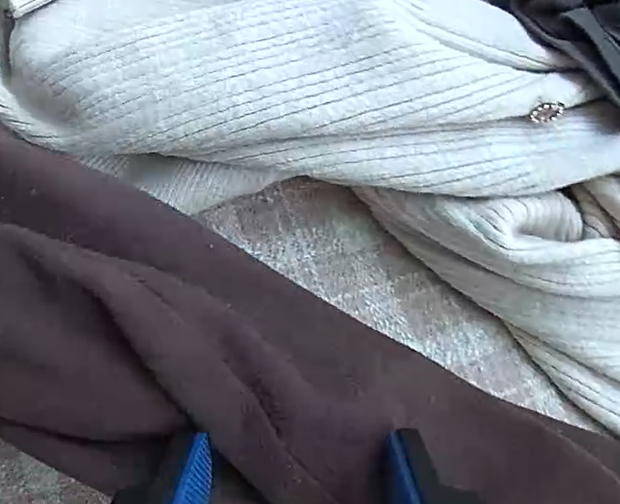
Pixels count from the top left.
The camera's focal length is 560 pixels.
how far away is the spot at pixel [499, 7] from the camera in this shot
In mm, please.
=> 182 mm
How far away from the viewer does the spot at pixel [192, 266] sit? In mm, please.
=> 125 mm
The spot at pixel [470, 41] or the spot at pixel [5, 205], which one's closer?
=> the spot at pixel [5, 205]
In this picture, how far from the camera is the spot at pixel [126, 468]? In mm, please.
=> 119 mm
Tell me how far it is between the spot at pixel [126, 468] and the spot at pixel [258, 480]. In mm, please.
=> 32 mm
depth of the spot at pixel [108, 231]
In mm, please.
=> 121 mm
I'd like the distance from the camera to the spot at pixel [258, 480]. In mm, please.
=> 114 mm
